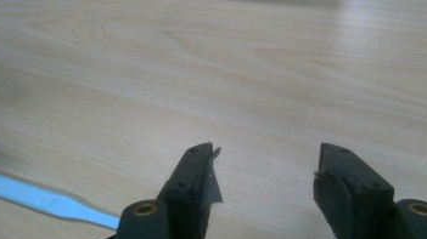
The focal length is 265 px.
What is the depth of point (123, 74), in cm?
21.3
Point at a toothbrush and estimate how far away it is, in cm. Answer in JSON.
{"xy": [45, 202], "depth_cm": 16.9}
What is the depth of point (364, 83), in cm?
16.8
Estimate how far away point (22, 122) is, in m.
0.208
